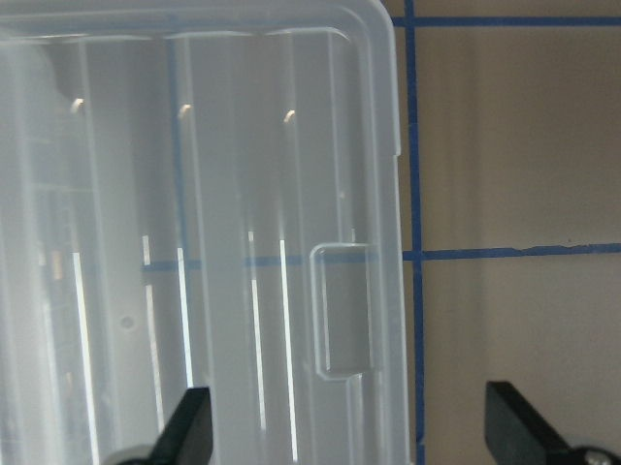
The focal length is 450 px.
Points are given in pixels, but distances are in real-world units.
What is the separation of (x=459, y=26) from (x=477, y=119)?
0.312 feet

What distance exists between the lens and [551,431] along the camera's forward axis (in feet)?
0.37

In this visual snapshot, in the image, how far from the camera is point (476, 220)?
1.540 ft

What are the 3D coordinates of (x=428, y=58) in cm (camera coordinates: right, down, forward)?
(11.7, -17.6, 45.6)

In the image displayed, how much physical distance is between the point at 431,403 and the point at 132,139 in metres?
0.41

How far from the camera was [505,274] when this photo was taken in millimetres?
475

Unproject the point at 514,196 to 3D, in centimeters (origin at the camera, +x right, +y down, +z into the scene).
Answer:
(21.0, -3.8, 47.0)

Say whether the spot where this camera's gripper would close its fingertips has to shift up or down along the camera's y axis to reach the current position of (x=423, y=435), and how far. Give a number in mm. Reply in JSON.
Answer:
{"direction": "down", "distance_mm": 159}

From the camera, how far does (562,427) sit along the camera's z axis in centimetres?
48.9

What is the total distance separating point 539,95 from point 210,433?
1.525 feet

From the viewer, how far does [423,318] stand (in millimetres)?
473

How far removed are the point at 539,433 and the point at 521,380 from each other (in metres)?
0.42

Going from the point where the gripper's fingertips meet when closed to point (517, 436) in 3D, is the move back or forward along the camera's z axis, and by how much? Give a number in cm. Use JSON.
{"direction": "back", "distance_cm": 3.7}

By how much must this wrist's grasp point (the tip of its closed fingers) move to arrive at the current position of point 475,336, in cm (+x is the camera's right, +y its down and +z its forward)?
(16.1, 5.3, 31.7)

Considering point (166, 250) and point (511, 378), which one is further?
point (511, 378)

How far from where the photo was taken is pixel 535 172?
469 mm

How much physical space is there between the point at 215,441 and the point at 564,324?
388mm

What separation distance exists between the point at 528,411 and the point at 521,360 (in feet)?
1.32

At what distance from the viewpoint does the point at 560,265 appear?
18.77 inches

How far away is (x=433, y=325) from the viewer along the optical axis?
18.67 inches

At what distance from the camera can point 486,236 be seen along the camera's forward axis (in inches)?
18.54

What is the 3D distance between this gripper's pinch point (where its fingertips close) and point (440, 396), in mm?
362

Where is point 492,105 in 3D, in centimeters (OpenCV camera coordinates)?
(18.4, -13.1, 46.2)
